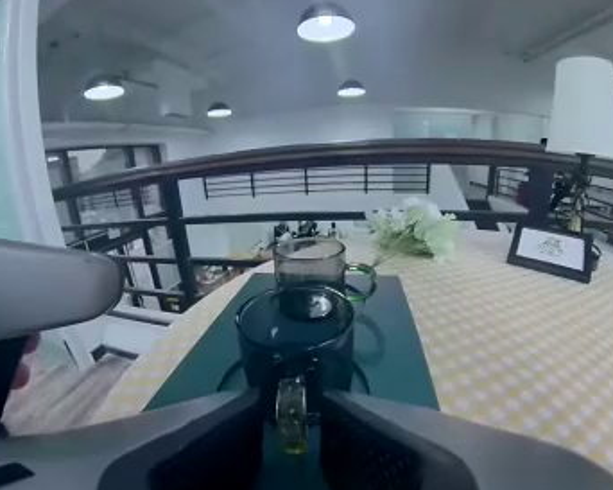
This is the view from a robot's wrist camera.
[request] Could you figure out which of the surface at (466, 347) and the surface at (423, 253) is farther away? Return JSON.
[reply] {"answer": "surface at (423, 253)"}
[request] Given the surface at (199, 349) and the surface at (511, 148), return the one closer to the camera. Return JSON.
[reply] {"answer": "surface at (199, 349)"}
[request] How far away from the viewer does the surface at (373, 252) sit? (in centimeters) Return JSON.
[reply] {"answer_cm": 50.1}
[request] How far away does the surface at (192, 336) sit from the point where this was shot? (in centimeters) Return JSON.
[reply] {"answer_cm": 27.3}
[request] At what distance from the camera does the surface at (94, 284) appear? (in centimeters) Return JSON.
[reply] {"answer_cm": 7.4}
